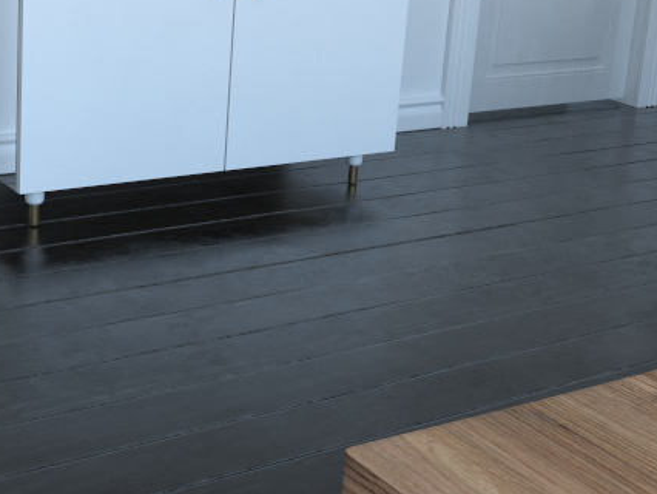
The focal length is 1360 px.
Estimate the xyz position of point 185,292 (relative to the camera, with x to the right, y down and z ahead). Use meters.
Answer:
(-0.34, 0.11, 3.22)

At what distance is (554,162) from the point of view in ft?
15.1

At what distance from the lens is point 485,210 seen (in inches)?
158

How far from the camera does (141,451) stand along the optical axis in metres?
2.48

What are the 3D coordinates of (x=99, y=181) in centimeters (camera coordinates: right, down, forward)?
(-60, -17, 355)

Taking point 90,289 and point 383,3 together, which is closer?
point 90,289

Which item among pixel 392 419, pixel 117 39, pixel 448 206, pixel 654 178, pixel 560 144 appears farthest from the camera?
pixel 560 144

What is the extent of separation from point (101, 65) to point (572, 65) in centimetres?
246

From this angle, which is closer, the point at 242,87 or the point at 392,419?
the point at 392,419

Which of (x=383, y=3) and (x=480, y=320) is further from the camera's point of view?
(x=383, y=3)

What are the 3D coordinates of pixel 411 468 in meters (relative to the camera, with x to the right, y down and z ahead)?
(0.06, 0.16, 0.98)

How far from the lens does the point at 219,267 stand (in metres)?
3.39

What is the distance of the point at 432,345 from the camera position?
3.03 meters

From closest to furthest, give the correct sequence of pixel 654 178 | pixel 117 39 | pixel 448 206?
pixel 117 39 < pixel 448 206 < pixel 654 178

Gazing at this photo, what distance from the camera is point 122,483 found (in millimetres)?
2362

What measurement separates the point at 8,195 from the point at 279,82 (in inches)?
32.3

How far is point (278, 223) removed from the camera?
3.75 m

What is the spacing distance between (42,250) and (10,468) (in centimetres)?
110

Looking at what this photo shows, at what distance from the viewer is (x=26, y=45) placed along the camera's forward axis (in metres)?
3.31

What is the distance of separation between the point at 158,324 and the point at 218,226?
0.71m

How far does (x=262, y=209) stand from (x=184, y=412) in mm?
1304

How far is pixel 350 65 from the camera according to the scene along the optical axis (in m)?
3.91

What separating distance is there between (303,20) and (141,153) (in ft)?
1.95
